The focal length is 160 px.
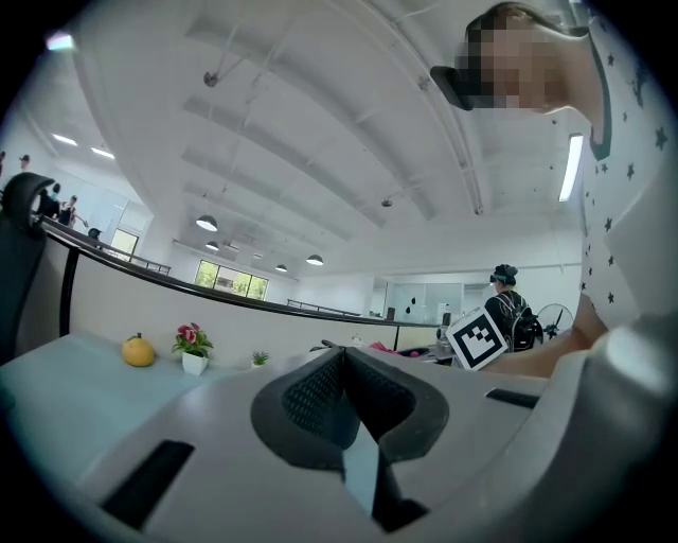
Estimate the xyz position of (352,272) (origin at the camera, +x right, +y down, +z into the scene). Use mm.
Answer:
(375, 86, 5216)

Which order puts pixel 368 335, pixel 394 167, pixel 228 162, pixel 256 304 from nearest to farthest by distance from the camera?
pixel 256 304 → pixel 368 335 → pixel 394 167 → pixel 228 162

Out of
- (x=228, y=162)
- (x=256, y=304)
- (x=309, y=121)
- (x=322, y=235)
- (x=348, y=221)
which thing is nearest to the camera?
(x=256, y=304)

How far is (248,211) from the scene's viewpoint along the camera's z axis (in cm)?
440.6

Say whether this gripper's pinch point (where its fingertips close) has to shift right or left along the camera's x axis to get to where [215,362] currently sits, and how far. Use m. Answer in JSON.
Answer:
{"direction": "left", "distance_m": 0.443}

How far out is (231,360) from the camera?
465mm

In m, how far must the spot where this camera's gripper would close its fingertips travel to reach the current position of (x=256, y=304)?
0.571

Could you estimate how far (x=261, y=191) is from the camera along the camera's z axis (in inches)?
143.32

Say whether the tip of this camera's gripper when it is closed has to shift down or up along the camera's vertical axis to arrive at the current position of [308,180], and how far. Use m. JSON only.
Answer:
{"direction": "up", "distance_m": 2.109}

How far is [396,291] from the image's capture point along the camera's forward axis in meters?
5.474

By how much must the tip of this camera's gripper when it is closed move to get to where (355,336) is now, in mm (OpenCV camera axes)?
(62, 267, 617)

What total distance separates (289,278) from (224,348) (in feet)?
19.660

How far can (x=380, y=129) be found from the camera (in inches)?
77.80

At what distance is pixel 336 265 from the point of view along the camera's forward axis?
568.1 cm

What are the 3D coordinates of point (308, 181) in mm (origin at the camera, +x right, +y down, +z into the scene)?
(-745, -2044, 3433)

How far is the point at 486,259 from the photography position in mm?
2908

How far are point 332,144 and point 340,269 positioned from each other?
12.511ft

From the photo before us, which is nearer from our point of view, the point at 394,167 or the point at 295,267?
the point at 394,167

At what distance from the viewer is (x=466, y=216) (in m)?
3.206

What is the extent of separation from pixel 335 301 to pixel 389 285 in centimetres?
196.1

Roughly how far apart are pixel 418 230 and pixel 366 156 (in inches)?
98.38

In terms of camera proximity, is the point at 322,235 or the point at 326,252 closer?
the point at 322,235

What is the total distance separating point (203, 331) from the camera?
1.379ft

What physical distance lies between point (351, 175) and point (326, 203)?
3.738ft

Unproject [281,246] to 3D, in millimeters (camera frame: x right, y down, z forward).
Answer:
(-2337, -899, 6047)

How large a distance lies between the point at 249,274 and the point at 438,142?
20.707 ft

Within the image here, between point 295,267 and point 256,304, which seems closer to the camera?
point 256,304
